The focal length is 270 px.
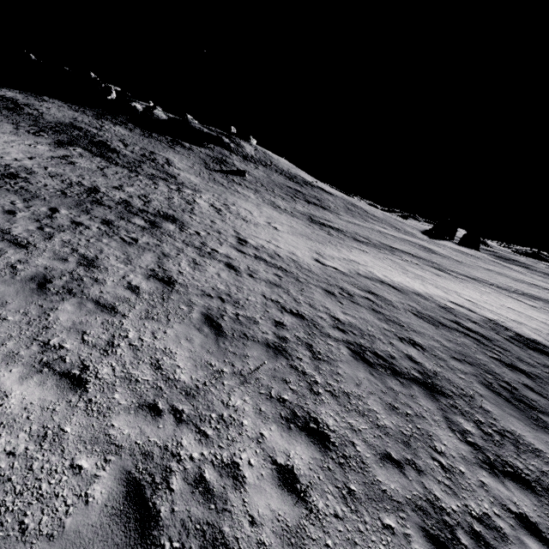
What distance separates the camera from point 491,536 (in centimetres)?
408

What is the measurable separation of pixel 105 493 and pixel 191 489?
96 cm

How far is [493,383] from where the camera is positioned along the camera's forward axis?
830 cm

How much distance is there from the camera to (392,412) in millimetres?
5875

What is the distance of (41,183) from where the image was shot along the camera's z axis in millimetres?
14906

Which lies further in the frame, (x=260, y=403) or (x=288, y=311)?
(x=288, y=311)

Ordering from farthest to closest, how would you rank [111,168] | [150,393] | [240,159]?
[240,159], [111,168], [150,393]

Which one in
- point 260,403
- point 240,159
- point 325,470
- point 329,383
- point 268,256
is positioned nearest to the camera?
point 325,470

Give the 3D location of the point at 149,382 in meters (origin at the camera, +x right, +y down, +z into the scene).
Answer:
(-2.16, 1.86, 4.75)

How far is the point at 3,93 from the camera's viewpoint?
131 feet

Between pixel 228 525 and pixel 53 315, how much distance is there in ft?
16.4

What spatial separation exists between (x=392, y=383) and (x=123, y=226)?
465 inches

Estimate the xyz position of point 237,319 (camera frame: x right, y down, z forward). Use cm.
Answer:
(-101, 122, 742)

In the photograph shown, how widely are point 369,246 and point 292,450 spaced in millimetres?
25881

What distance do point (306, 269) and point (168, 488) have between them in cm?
1104

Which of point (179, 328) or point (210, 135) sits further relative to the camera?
point (210, 135)

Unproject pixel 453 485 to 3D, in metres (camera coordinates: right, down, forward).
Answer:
(3.04, 3.60, 4.67)

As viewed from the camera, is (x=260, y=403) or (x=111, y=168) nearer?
(x=260, y=403)

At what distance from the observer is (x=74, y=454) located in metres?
3.42

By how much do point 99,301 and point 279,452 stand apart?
5109mm

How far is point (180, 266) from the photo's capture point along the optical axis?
9602 millimetres

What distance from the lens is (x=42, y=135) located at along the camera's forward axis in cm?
2786

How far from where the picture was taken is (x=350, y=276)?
14773 mm
